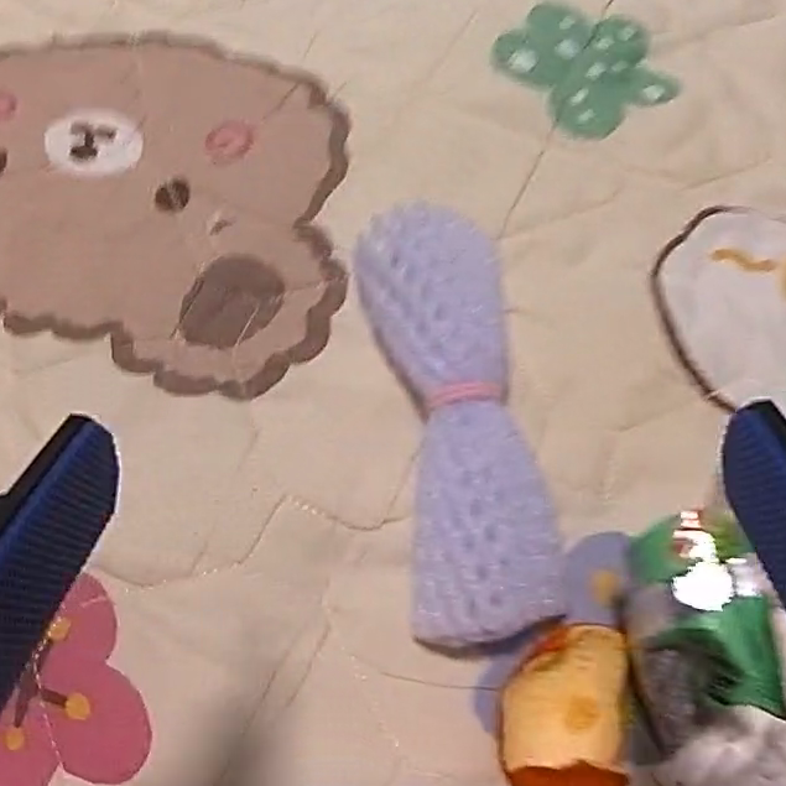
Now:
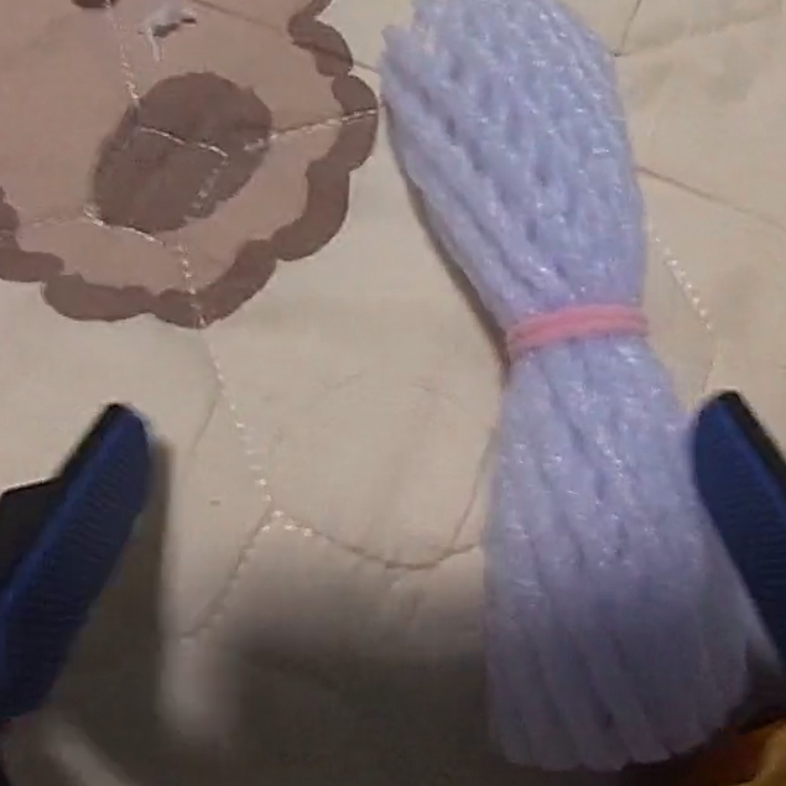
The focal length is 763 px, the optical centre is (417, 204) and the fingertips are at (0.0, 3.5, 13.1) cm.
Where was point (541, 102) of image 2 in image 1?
[441, 275]
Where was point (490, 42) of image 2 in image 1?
[414, 243]
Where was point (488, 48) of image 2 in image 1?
[412, 247]
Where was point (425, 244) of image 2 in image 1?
[375, 354]
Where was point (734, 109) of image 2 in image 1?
[577, 268]
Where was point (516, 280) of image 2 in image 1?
[426, 371]
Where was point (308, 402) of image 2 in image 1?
[306, 439]
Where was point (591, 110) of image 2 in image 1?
[472, 278]
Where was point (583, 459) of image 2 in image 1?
[465, 469]
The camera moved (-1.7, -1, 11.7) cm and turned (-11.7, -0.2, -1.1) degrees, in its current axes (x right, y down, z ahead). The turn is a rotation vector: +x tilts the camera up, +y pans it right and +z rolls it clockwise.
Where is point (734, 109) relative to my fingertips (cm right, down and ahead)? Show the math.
In image 1: (577, 268)
Lens distortion: too large to triangulate
Estimated depth ≈ 18.3 cm
Right of the camera ≈ 8.1 cm
Down from the camera ≈ -2.5 cm
From the fingertips = (right, down, depth) - fingertips = (8.1, -2.5, 18.3) - (0.0, 3.5, 13.1) = (8.1, -6.0, 5.2) cm
If I closed now, would that point be between the fingertips? no
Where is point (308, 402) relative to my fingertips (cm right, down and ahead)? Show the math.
In image 1: (306, 439)
Lens distortion: too large to triangulate
Estimated depth ≈ 13.8 cm
Right of the camera = (x - centre x) × depth / focal length = (308 - 417) × 13.8 / 763 = -2.0 cm
Down from the camera = (y - centre y) × depth / focal length = (402 - 204) × 13.8 / 763 = 3.6 cm
From the fingertips = (right, down, depth) - fingertips = (-2.0, 3.6, 13.8) - (0.0, 3.5, 13.1) = (-2.0, 0.1, 0.7) cm
If I closed now, would that point be between the fingertips? maybe
